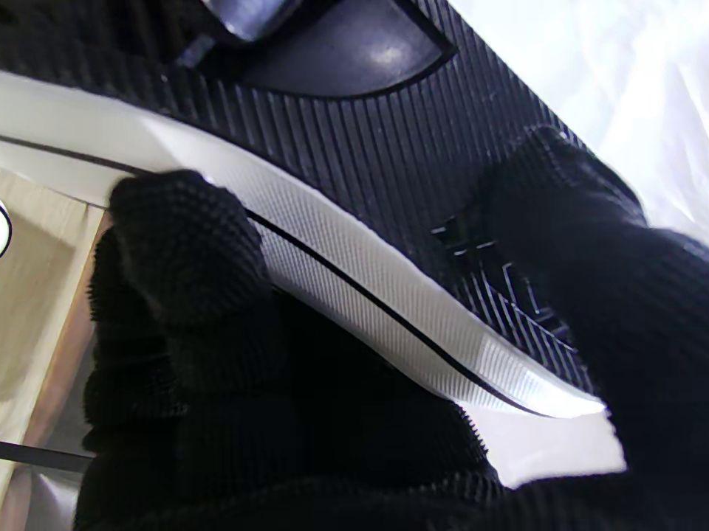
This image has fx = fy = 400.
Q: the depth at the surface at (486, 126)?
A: 8.5 centimeters
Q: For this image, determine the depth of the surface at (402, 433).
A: 9.3 centimeters
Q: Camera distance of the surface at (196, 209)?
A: 6.4 centimeters
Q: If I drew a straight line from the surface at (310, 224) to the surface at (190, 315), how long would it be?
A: 2.7 centimeters
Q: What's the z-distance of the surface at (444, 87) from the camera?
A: 8.1 centimeters
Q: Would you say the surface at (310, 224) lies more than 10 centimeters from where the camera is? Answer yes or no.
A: no
